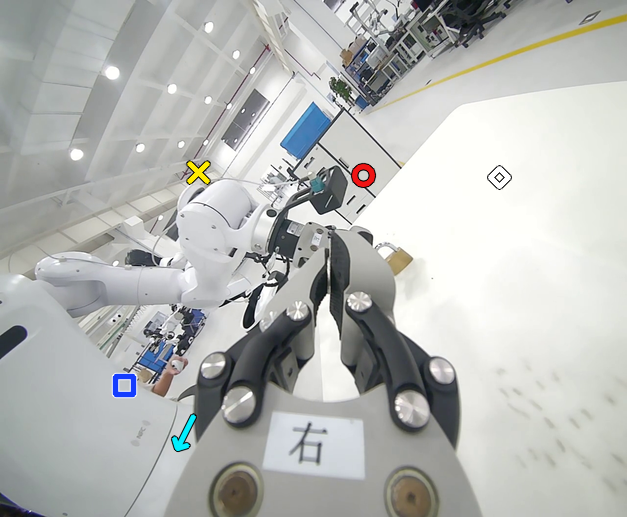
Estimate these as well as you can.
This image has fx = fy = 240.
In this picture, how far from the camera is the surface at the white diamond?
33.0 centimetres

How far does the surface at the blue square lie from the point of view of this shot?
36.2 centimetres

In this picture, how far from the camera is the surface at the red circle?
215.5 centimetres

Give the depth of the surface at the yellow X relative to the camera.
787.7 centimetres

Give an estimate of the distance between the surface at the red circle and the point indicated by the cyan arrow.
214.5 centimetres

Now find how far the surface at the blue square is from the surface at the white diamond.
67.2 centimetres

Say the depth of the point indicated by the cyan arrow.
34.6 centimetres

